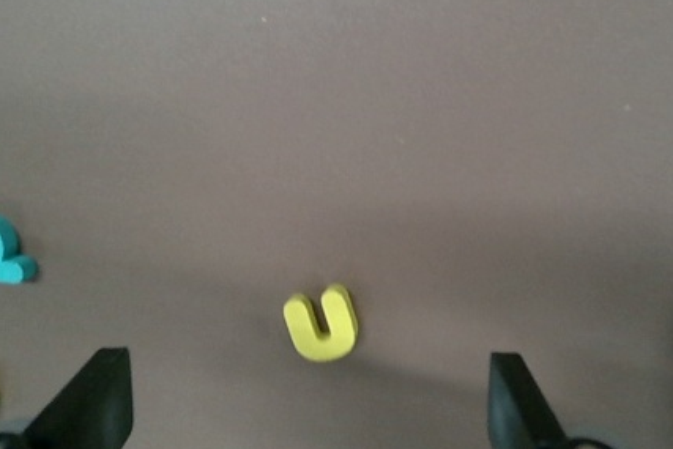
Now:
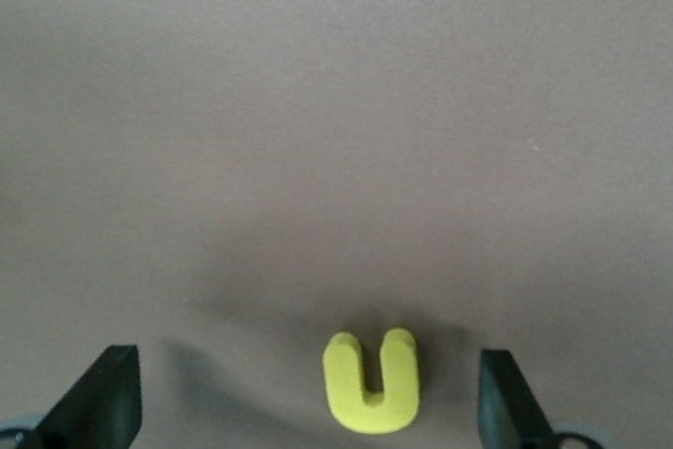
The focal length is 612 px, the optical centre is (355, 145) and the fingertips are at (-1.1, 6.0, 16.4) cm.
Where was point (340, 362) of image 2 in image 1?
[296, 315]
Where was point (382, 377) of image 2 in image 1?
[326, 319]
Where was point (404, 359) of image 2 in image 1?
[338, 304]
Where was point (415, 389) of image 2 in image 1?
[350, 324]
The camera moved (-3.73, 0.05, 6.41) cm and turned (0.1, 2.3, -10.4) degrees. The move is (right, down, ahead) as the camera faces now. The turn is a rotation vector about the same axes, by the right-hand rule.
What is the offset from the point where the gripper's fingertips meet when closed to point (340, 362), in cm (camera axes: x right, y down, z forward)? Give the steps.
Match in image 1: (296, 315)
Lens distortion: small
Without the rotation = (296, 315) rotated by (-0.1, -2.3, 10.4) degrees = (241, 301)
Disparity in x = 241 − 340 = -99 px
Pixels from centre = 241 − 355 = -114 px
Depth = (focal length × move right − pixels from centre × move ahead) ÷ disparity = (612 × (-3.73) − (-114) × 6.41) ÷ (-99) = (-2282.76 − (-730.74)) ÷ (-99) = -1552.02 ÷ (-99) = 15.7 cm
Right of the camera = (x − centre x) × depth ÷ focal length = (340 − 355) × 15.7 ÷ 612 = -0.4 cm
Down from the camera = (y − centre y) × depth ÷ focal length = (362 − 145) × 15.7 ÷ 612 = 5.6 cm
From the fingertips = (right, down, depth) − fingertips = (-0.4, 5.6, 15.7) − (-1.1, 6.0, 16.4) = (0.7, -0.4, -0.7) cm
If I closed now, would that point be between the fingertips? yes
